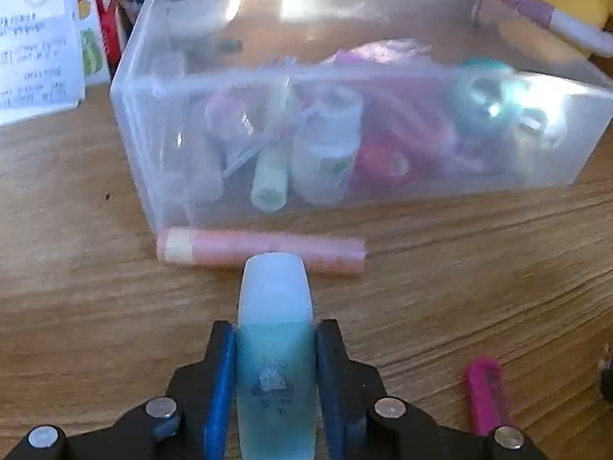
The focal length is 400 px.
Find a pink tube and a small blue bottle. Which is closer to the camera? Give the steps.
Pink tube: at (186, 246), depth ≈ 15.1 cm
Small blue bottle: at (275, 304), depth ≈ 12.1 cm
Depths: 12.1 < 15.1
Closer to the camera: small blue bottle
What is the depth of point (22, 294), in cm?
14.7
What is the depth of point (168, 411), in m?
0.075
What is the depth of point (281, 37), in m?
0.253
